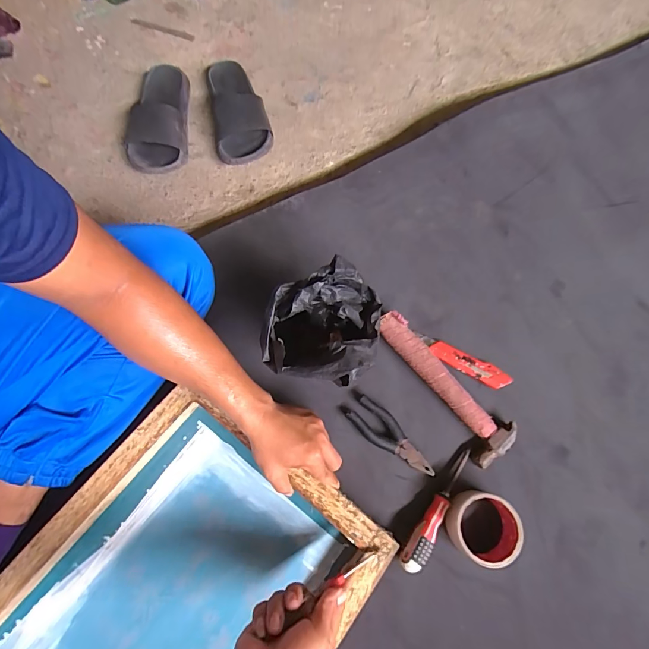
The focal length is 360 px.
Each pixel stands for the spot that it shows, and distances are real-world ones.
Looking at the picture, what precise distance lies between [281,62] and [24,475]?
90.1 cm

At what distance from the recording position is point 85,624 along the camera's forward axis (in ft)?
1.505

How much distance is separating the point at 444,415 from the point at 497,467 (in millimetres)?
102

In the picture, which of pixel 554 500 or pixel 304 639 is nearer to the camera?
pixel 304 639

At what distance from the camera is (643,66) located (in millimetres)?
741

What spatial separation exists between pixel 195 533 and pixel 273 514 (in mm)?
107

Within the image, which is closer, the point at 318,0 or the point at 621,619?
the point at 621,619

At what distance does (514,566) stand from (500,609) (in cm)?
5.7

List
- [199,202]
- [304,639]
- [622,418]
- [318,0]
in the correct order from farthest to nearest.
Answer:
1. [318,0]
2. [199,202]
3. [622,418]
4. [304,639]

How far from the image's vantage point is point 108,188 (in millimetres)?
693

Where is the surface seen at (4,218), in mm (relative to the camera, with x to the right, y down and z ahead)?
(-229, -76, 260)

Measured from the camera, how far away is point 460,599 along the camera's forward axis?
1.604 feet

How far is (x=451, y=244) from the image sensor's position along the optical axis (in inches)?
25.51

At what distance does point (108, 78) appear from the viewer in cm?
74.5

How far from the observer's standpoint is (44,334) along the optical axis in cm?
43.5

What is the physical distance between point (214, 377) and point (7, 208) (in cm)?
25.0

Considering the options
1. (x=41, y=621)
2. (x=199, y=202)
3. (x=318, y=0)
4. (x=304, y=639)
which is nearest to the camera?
(x=304, y=639)

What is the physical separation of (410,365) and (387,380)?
0.042 metres

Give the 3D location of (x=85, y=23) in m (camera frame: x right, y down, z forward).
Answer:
(-0.514, -0.648, 0.783)

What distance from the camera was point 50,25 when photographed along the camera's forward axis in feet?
2.538

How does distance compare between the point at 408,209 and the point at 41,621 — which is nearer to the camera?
the point at 41,621

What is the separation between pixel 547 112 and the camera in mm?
717

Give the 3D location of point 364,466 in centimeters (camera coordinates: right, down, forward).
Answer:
(5.9, 21.0, 53.8)
